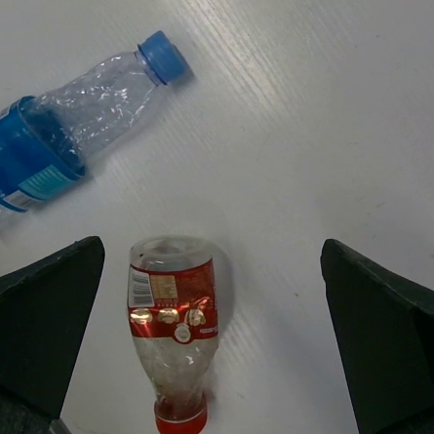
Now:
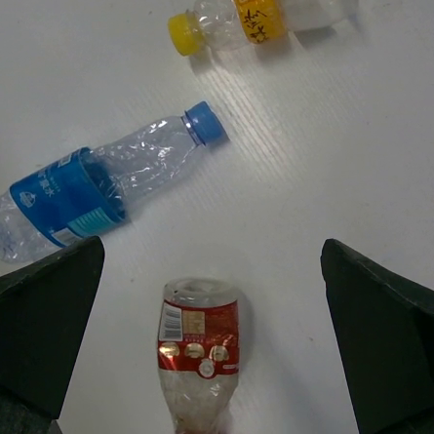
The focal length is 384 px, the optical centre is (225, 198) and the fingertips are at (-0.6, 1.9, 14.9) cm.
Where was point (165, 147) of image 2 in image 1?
[119, 90]
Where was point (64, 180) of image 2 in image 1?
[6, 137]
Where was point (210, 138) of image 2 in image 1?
[171, 77]
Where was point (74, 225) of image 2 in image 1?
[27, 187]
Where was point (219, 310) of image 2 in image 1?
[190, 273]
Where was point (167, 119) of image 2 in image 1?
[118, 56]
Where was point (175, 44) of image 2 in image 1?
out of view
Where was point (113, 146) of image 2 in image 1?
[58, 93]
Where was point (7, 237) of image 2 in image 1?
out of view
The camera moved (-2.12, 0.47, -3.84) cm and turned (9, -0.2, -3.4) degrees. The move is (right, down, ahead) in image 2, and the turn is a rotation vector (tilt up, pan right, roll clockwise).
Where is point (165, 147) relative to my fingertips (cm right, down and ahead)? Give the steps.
In image 1: (119, 90)
Lens distortion: small
Without the rotation = (119, 90) rotated by (-9, 0.2, 3.4) degrees = (128, 147)
Shift in x = 128 - 165 = -37 px
Pixels from centre = 128 - 225 = -97 px
Depth = (focal length * move right - pixels from centre * move ahead) / shift = (384 * (-2.12) - (-97) * (-3.84)) / (-37) = (-814.08 - 372.48) / (-37) = -1186.56 / (-37) = 32.1 cm
Right of the camera = (x - centre x) * depth / focal length = (165 - 225) * 32.1 / 384 = -5.0 cm
Down from the camera = (y - centre y) * depth / focal length = (147 - 198) * 32.1 / 384 = -4.3 cm
From the fingertips = (right, down, depth) - fingertips = (-5.0, -4.3, 32.1) - (-0.6, 1.9, 14.9) = (-4.4, -6.2, 17.2) cm
Between the fingers? no
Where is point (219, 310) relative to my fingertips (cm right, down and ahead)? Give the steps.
In image 1: (190, 273)
Lens distortion: small
Without the rotation = (190, 273) rotated by (-9, 0.2, 3.4) degrees = (183, 336)
Shift in x = 183 - 219 = -36 px
Pixels from centre = 183 - 225 = -42 px
Depth = (focal length * move right - pixels from centre * move ahead) / shift = (384 * (-2.12) - (-42) * (-3.84)) / (-36) = (-814.08 - 161.28) / (-36) = -975.36 / (-36) = 27.1 cm
Right of the camera = (x - centre x) * depth / focal length = (219 - 225) * 27.1 / 384 = -0.4 cm
Down from the camera = (y - centre y) * depth / focal length = (310 - 198) * 27.1 / 384 = 7.9 cm
From the fingertips = (right, down, depth) - fingertips = (-0.4, 7.9, 27.1) - (-0.6, 1.9, 14.9) = (0.2, 6.0, 12.2) cm
Between the fingers? no
